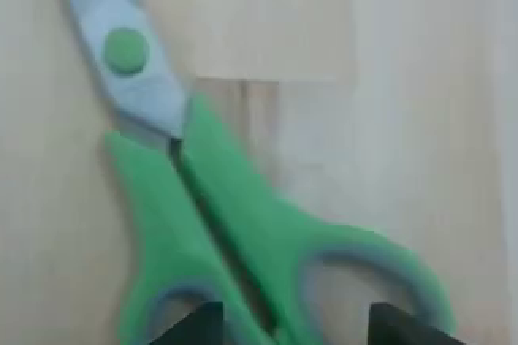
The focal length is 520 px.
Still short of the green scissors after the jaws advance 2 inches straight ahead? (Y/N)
N
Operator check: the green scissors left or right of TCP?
left
